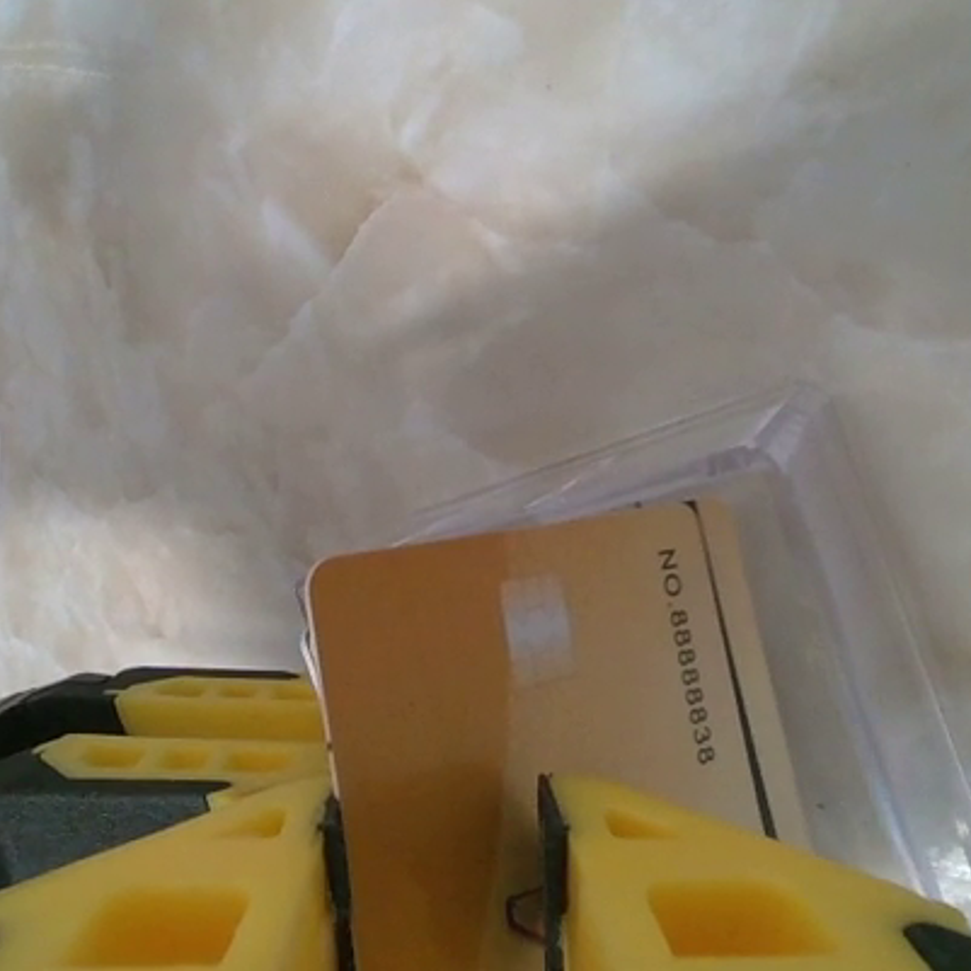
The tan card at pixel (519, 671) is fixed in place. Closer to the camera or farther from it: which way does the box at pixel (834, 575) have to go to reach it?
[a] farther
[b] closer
b
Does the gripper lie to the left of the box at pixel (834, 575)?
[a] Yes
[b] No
a
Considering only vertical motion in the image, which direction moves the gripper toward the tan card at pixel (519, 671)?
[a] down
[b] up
b
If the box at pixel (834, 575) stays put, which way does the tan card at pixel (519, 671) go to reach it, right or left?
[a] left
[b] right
b
